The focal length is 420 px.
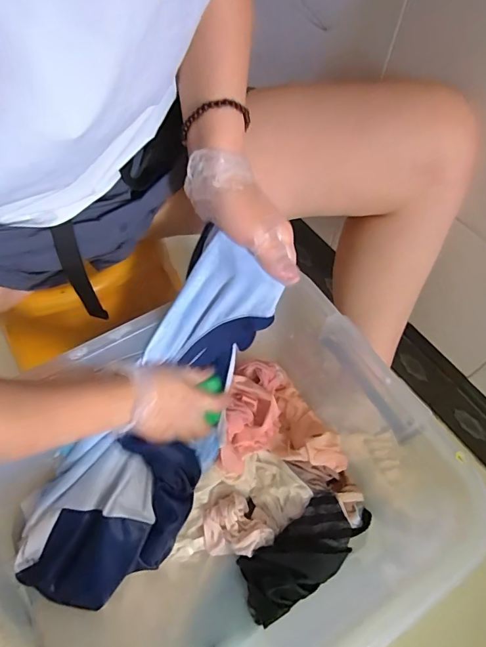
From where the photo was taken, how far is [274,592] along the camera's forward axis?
480 millimetres

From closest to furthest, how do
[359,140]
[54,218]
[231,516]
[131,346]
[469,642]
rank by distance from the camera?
[54,218], [359,140], [131,346], [231,516], [469,642]

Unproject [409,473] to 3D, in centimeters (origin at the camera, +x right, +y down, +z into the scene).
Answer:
(21.9, 19.7, 55.0)

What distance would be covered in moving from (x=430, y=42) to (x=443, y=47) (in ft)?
0.049

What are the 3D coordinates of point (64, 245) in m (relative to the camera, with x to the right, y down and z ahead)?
(-0.165, -0.072, 0.386)

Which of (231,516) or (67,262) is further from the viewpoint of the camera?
(231,516)

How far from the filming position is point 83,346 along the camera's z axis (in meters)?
0.419

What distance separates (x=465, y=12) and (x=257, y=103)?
0.661 feet

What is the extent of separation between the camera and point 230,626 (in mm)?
499

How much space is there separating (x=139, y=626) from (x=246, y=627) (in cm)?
12.7

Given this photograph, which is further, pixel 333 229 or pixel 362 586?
pixel 333 229

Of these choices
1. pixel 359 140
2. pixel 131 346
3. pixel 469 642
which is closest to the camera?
pixel 359 140

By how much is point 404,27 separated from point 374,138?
0.471 feet

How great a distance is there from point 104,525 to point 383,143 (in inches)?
20.04

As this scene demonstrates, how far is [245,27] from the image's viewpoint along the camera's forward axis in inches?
14.47

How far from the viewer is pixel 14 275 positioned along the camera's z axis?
408 millimetres

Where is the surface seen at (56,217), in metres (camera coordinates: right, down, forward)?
(-0.158, -0.090, 0.355)

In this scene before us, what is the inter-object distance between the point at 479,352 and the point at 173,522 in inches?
17.67

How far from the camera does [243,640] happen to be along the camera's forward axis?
492mm

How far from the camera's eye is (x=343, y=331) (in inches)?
17.57

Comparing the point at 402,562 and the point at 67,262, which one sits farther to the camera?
the point at 402,562

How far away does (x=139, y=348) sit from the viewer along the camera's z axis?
0.446m

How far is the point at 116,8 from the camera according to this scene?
211 millimetres
